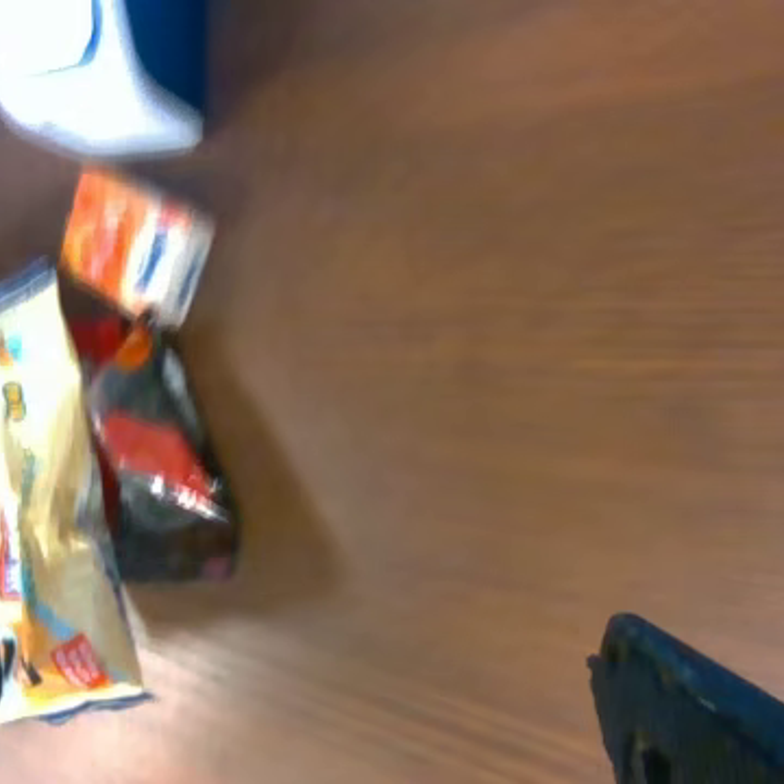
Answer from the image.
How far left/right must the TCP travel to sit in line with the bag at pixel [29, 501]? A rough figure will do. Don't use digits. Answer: left five inches
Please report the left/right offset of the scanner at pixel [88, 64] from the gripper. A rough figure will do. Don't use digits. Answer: left three inches
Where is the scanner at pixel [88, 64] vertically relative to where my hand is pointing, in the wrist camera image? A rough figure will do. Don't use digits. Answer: up three inches
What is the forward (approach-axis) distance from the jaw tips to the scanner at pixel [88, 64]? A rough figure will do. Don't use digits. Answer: ten inches
